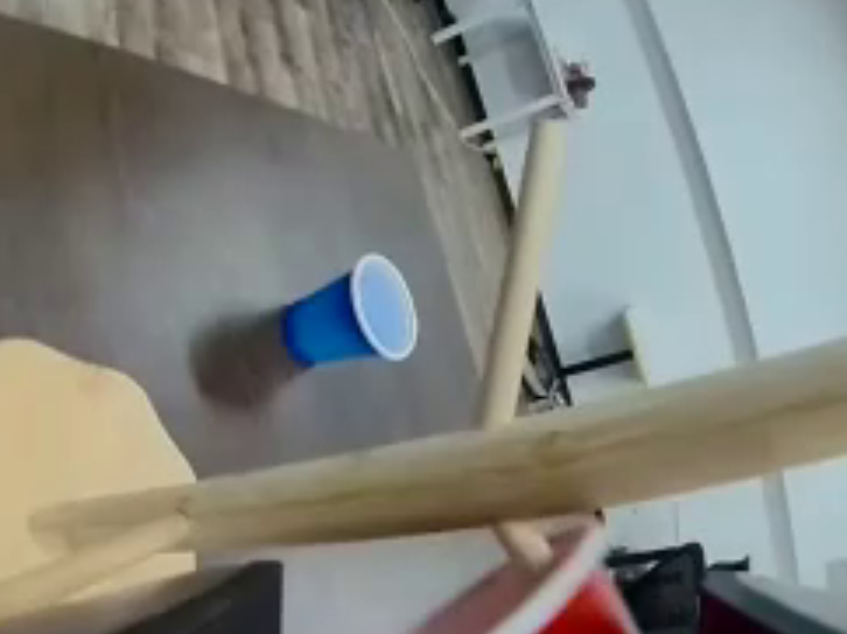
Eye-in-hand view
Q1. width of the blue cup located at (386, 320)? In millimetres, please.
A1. 57

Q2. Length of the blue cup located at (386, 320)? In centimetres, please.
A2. 9.2

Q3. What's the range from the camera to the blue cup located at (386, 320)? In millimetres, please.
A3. 374

